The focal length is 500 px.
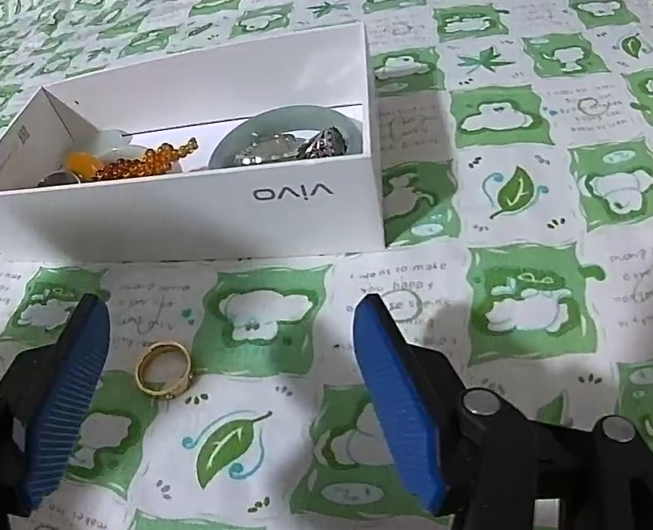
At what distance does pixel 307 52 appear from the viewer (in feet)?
0.707

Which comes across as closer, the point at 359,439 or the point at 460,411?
the point at 460,411

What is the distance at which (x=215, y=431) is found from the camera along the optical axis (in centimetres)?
14.9

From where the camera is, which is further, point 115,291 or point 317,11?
point 317,11

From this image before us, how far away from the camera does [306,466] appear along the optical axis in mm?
138

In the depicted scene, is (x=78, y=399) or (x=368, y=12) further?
(x=368, y=12)

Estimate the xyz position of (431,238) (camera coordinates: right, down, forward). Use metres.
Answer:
(0.038, -0.009, 0.179)

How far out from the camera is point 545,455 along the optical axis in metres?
0.079

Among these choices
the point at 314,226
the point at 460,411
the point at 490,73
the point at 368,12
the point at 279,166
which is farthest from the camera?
the point at 368,12

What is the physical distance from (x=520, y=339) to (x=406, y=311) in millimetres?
39

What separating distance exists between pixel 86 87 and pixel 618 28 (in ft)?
1.042

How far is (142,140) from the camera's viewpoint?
256 millimetres

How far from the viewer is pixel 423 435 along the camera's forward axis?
0.265 ft

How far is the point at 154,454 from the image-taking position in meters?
0.146

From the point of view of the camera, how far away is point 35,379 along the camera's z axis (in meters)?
0.079

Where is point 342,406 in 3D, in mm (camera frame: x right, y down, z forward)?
(6, 43, 148)

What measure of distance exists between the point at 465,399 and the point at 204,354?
10.7 cm

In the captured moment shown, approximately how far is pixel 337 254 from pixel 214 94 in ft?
0.374

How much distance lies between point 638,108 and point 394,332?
0.601ft

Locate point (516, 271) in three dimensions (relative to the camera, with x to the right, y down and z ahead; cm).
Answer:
(6.6, 0.4, 16.4)

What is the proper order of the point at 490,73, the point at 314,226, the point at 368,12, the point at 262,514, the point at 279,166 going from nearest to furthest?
the point at 262,514, the point at 279,166, the point at 314,226, the point at 490,73, the point at 368,12

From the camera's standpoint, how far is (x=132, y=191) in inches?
6.54

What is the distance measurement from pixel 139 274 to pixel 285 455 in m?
0.100
